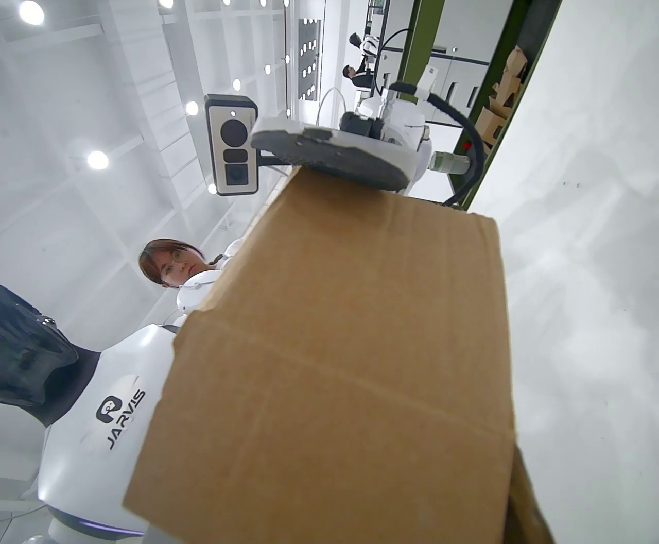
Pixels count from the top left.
Could you estimate how far pixel [270, 87] is from the camera in feet?
Approximately 17.3 ft
I need to know which is nearer the camera, pixel [180, 248] or pixel [175, 137].
Pixel [180, 248]
the depth at pixel [174, 332] in feet?
Approximately 1.4 ft
Pixel [187, 148] and pixel [74, 192]: which one is nearer to the camera?
Pixel [74, 192]
How far does the camera sit from pixel [237, 27] in feet?
Approximately 13.4 ft
What's the distance between pixel [187, 148] and pixel [175, 137] in feet?
Approximately 0.8 ft
How far would I have to move to get from pixel [237, 27] to pixel [180, 248] in a straight line in feet?
Approximately 17.8 ft
